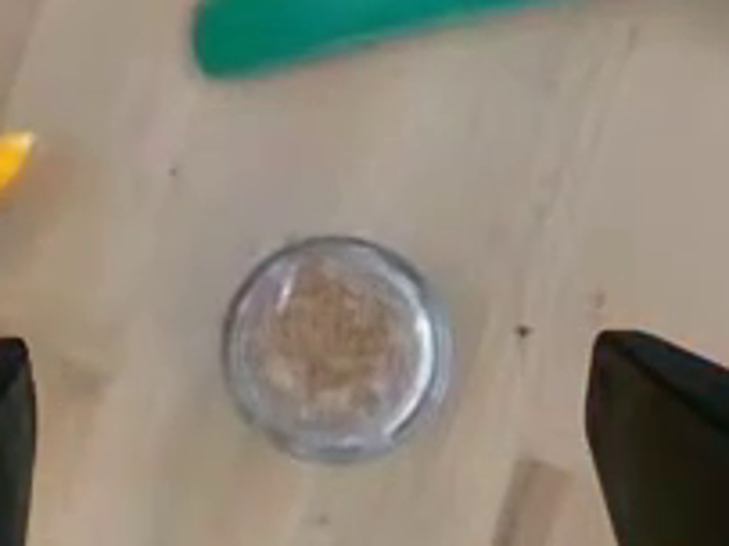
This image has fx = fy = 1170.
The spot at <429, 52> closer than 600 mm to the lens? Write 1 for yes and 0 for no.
1
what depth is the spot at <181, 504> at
252 mm
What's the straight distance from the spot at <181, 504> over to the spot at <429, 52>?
112 mm
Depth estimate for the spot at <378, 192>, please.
255 mm
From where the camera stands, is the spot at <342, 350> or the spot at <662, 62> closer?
the spot at <342, 350>
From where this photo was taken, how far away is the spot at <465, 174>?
255 mm
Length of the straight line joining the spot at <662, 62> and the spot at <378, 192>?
66 mm
